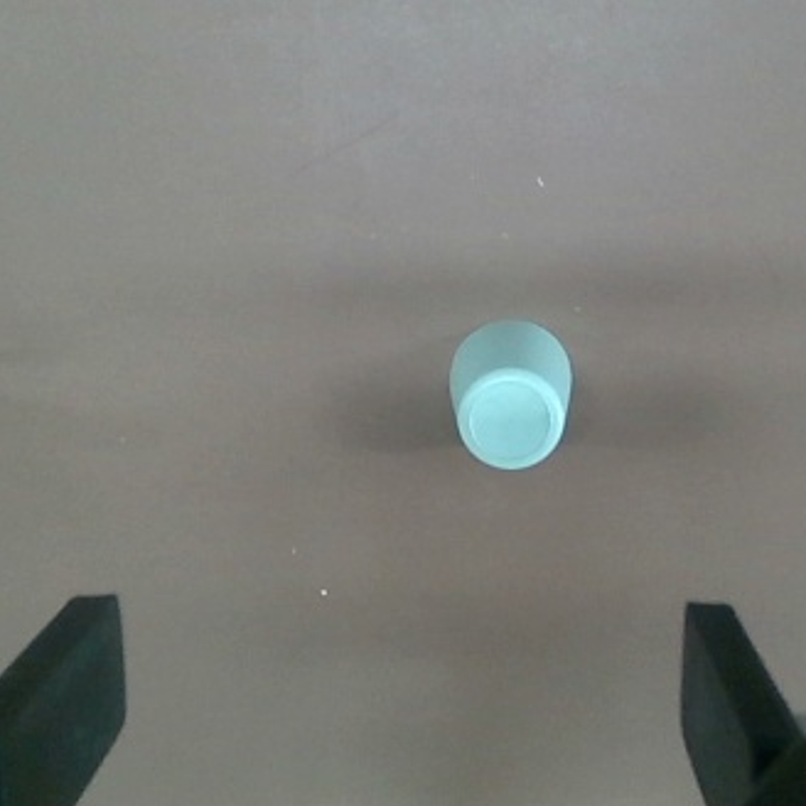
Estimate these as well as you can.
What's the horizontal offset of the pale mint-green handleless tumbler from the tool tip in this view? Around 3.2 centimetres to the right.
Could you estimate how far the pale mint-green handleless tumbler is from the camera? I'd say 49.9 centimetres.
